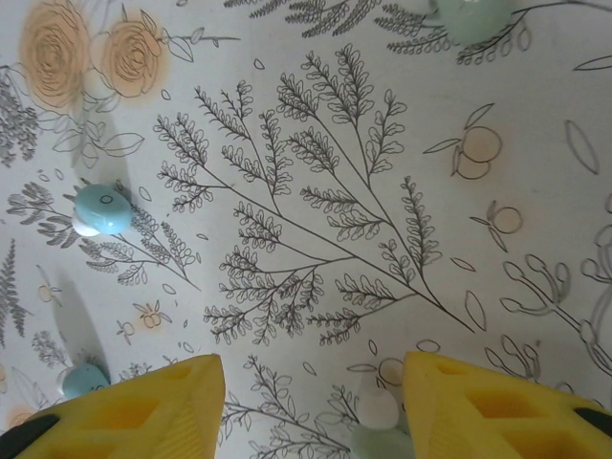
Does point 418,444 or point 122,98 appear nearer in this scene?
point 418,444

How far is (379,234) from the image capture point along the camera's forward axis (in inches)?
4.27

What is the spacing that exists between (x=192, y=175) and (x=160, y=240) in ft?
0.10

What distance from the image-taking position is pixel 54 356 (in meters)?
0.18

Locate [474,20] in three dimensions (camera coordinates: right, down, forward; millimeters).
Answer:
(41, -51, 91)

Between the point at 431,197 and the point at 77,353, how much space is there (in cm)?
16.8

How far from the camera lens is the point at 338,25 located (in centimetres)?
10.4

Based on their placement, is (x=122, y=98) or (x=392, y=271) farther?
(x=122, y=98)

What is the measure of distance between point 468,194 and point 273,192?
5.8 cm

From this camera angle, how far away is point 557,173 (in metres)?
0.09

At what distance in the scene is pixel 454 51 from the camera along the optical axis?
94 millimetres

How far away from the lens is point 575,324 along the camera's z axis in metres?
0.09

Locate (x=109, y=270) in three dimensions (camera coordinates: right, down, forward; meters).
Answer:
(-0.082, 0.017, 0.153)

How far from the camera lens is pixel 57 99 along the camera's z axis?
0.15 meters

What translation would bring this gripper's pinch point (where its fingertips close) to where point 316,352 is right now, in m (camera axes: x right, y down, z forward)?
(0.001, 0.005, 0.029)

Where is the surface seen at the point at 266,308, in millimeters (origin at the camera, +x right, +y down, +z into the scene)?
(-14, 27, 127)

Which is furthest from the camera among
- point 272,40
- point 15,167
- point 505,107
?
point 15,167

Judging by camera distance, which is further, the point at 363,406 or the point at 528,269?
the point at 363,406

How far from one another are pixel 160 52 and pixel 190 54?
13mm

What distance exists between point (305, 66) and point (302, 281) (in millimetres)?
65

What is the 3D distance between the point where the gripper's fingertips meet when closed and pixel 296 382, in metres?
0.04

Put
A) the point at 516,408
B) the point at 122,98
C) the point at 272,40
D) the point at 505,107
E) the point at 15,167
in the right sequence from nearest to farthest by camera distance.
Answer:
the point at 516,408 → the point at 505,107 → the point at 272,40 → the point at 122,98 → the point at 15,167

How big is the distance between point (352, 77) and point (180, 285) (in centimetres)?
9.5

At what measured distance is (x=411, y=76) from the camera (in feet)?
0.32

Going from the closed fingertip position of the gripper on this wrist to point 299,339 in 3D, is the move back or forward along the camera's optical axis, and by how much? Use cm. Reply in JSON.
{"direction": "forward", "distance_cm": 3.0}

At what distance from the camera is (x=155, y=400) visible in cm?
7.0

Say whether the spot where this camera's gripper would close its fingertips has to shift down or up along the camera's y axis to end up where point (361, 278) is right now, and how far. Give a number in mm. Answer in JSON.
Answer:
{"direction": "up", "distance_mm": 21}
